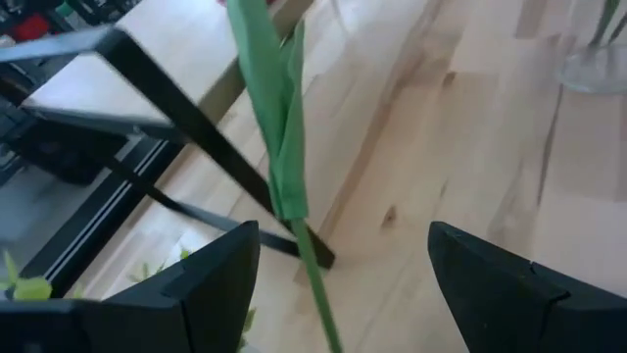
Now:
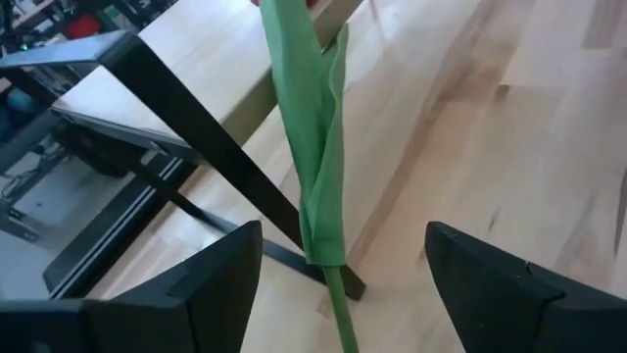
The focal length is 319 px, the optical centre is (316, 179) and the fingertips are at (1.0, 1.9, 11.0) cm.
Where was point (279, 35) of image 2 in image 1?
[244, 30]
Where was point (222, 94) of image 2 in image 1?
[196, 81]
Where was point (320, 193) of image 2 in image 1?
[285, 158]
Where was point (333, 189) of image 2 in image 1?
[295, 153]
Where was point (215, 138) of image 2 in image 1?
[194, 119]
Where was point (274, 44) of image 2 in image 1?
[240, 38]
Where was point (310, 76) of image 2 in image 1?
[272, 64]
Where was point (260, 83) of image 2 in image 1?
[228, 71]
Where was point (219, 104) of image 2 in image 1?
[195, 89]
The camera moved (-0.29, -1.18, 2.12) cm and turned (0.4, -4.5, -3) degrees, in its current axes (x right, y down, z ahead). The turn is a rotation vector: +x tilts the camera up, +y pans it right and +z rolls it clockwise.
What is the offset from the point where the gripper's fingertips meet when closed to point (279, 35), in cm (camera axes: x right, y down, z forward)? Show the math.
Same point in image 1: (244, 30)
Lens distortion: small
With the camera's turn undone = (244, 30) rotated by (-0.4, 4.5, 3) degrees = (278, 32)
Parallax in y = 32 - 35 = -3 px, too small to triangulate
Estimated depth ≈ 10.6 cm
Right of the camera = (x - centre x) * depth / focal length = (279 - 316) * 10.6 / 319 = -1.2 cm
Down from the camera = (y - centre y) * depth / focal length = (35 - 179) * 10.6 / 319 = -4.8 cm
Offset = (right, down, depth) - fingertips = (-1.2, -4.8, 10.6) - (1.0, 1.9, 11.0) = (-2.2, -6.7, -0.4) cm
Between the fingers? no
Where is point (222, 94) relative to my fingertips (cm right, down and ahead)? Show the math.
Same point in image 1: (196, 81)
Lens distortion: small
With the camera's turn undone = (196, 81) rotated by (-0.4, 4.5, 3) degrees = (229, 81)
Parallax in y = 81 - 94 = -13 px
Pixels from centre = 81 - 179 = -98 px
Depth = (focal length * move down - pixels from centre * move ahead) / parallax = (319 * (-1.18) - (-98) * 2.12) / (-13) = (-376.42 - (-207.76)) / (-13) = -168.66 / (-13) = 13.0 cm
Right of the camera = (x - centre x) * depth / focal length = (222 - 316) * 13.0 / 319 = -3.8 cm
Down from the camera = (y - centre y) * depth / focal length = (94 - 179) * 13.0 / 319 = -3.5 cm
Offset = (right, down, depth) - fingertips = (-3.8, -3.5, 13.0) - (1.0, 1.9, 11.0) = (-4.8, -5.4, 2.0) cm
Between the fingers? no
